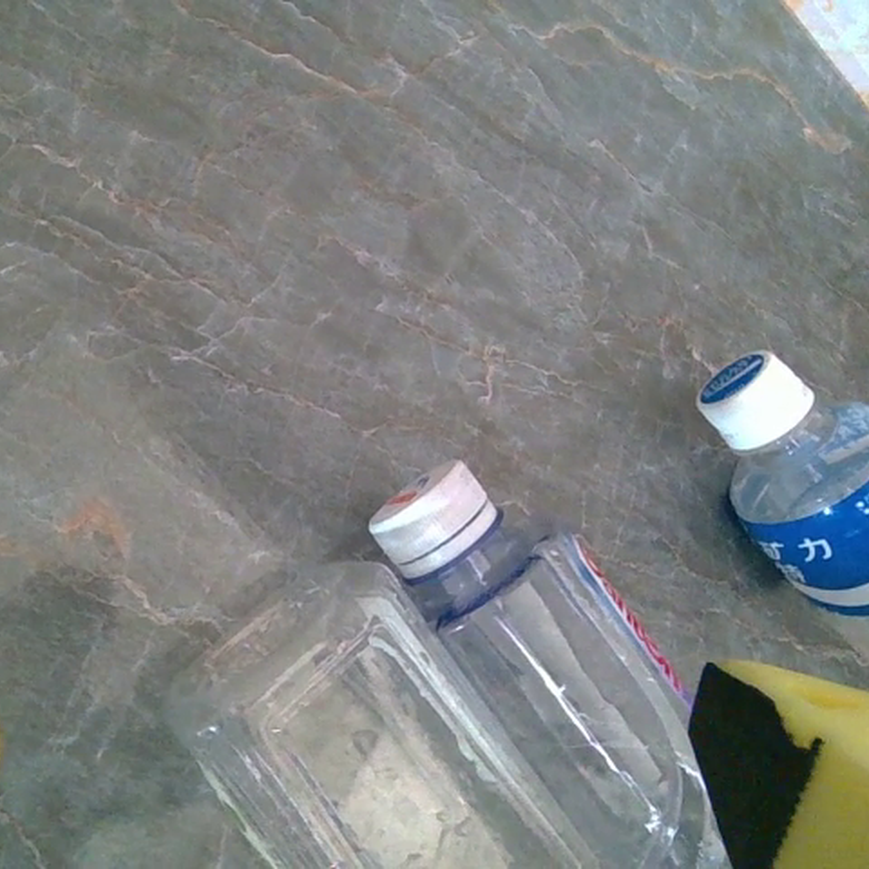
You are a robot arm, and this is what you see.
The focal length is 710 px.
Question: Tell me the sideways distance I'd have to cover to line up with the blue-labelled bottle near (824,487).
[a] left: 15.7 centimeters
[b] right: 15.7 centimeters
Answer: b

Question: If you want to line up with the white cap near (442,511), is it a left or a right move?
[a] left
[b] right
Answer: b

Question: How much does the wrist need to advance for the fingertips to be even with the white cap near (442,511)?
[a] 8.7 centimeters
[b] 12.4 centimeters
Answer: a

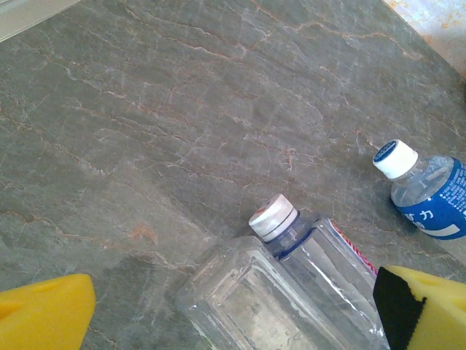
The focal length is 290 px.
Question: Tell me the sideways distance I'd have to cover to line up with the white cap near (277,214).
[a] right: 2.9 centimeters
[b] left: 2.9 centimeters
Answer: a

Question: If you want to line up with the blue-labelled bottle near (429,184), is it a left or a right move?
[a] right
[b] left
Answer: a

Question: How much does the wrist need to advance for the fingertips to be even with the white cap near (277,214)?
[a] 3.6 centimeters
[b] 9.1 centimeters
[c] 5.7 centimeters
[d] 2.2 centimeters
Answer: b

